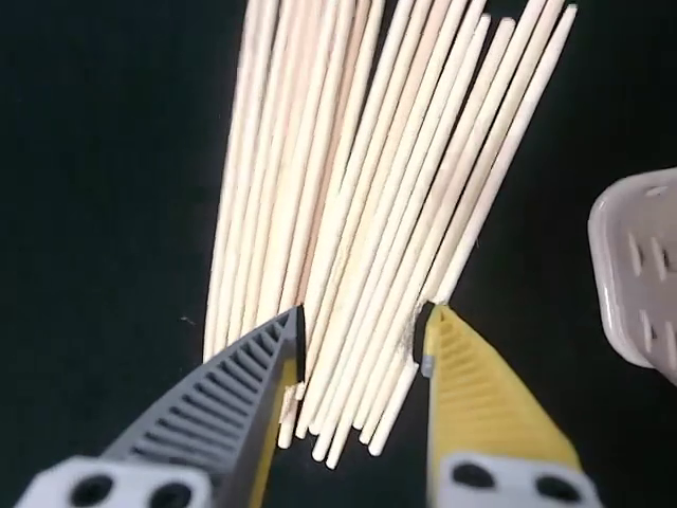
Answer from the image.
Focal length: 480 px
Input: Tell me which of the spot at (90, 488) and the spot at (272, 313) sits nearer to the lens.
Output: The spot at (90, 488)
Input: Tell me which of the spot at (29, 343) and the spot at (654, 377) sits nearer to the lens.
Output: The spot at (654, 377)
Input: Tell me which of the spot at (29, 48) and the spot at (603, 222) sits nearer to the lens.
Output: The spot at (603, 222)
Input: Depth to the spot at (335, 313), please. Give it in centimetres. Roughly is fine.
Output: Around 21 centimetres
Input: Let me check the distance from the spot at (335, 313) to the spot at (29, 48). Give it in centimetres. Roughly is fine.
Output: Around 20 centimetres
